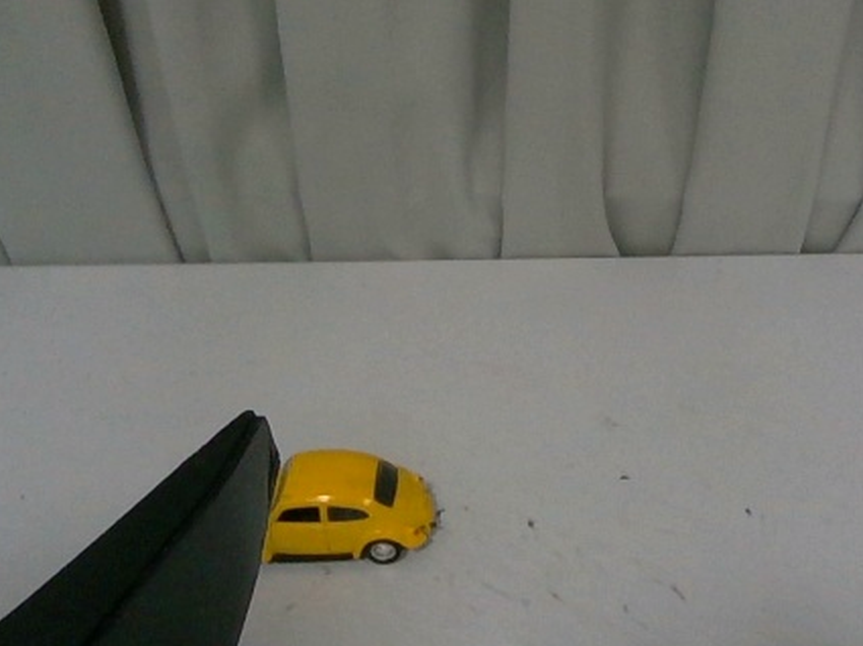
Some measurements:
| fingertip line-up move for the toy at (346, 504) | 73 millimetres left / 200 millimetres down |
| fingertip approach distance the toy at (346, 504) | 163 millimetres |
